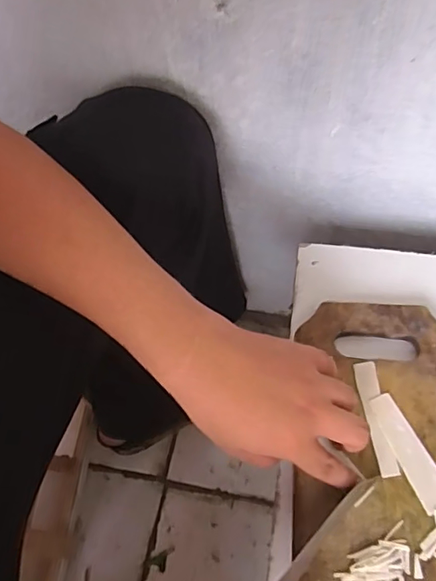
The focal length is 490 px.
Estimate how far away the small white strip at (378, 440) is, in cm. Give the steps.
Edge pixels: (362, 362), (390, 477)
Physical size ≈ 10.4 cm
Size in pixels = sqrt((390 - 362)^2 + (477 - 362)^2) = 118 px
Depth = focal length * physical size / size in pixels = 490 * 10.4 / 118 = 43.2 cm
